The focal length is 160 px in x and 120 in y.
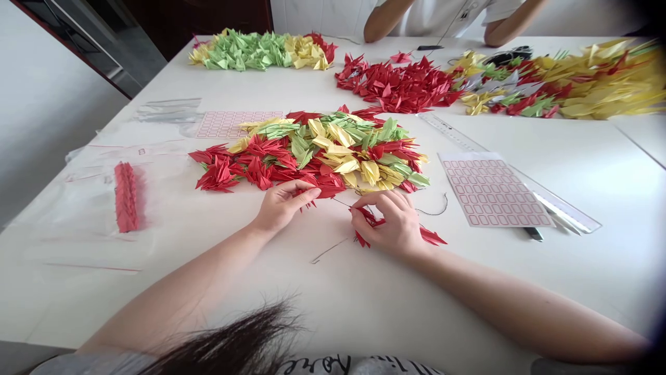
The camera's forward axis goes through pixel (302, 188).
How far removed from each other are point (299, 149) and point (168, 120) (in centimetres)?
36.3

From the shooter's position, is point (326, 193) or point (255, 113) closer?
point (326, 193)

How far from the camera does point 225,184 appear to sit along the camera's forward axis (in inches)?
11.74

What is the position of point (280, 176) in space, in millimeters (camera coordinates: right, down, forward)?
(-41, -29, 310)

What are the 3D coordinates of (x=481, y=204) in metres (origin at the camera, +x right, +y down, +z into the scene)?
(0.323, 0.037, 0.295)

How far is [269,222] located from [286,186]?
0.237 ft

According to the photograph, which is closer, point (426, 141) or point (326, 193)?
point (326, 193)

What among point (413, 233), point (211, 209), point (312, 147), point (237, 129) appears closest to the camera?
point (413, 233)

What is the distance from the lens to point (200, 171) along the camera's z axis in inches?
13.55

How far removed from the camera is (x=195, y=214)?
301 mm

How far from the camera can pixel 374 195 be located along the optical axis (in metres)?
0.212

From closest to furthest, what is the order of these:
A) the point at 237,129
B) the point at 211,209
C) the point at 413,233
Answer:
the point at 413,233, the point at 211,209, the point at 237,129

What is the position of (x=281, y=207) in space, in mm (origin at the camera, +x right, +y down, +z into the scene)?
(-27, 34, 219)

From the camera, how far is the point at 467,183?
1.025 ft

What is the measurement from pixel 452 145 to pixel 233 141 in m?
0.486

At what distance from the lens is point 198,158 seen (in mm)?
332

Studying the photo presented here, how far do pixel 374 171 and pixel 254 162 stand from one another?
0.709 feet

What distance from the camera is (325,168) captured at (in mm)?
307

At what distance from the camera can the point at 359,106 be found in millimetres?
434

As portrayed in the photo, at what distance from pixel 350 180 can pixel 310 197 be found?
0.398 ft

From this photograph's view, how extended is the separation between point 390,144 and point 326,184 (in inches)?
5.77

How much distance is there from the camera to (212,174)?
287mm

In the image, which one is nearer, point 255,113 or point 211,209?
point 211,209
